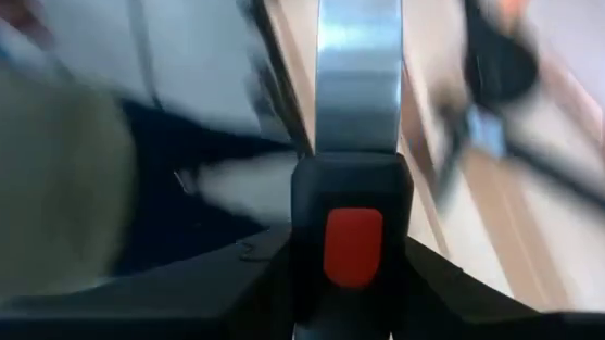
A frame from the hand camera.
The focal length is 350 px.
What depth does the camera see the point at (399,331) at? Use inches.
approx. 3.2 inches
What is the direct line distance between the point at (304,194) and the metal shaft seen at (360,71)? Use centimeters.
approx. 3.1 centimeters
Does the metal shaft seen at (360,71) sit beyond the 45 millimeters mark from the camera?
yes
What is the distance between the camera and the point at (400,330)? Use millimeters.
approx. 81 millimeters
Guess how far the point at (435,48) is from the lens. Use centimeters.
approx. 34.5 centimeters
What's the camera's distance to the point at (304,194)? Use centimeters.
approx. 7.8 centimeters
